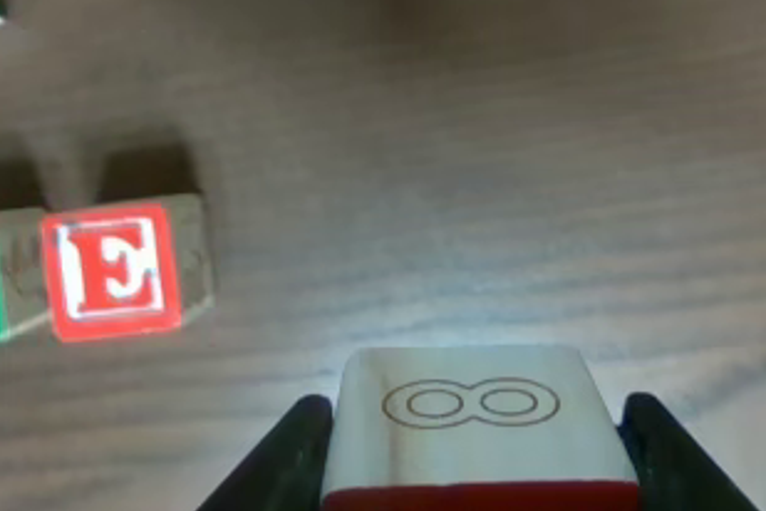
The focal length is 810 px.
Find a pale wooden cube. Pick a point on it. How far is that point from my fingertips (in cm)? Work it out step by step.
Where the fingertips would meet: at (455, 444), depth ≈ 9.5 cm
Pale wooden cube: at (484, 489), depth ≈ 7.2 cm
Forward = object depth - fingertip depth = 7.2 - 9.5 = -2.3 cm
Right of the fingertips ≈ 0.3 cm
Down from the fingertips ≈ -0.4 cm
Distance = √(forward² + right² + down²) = √((-2.3)² + 0.3² + (-0.4)²) = 2.4 cm
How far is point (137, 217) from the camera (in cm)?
18.8
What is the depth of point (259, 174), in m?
0.218
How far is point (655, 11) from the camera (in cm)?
21.9
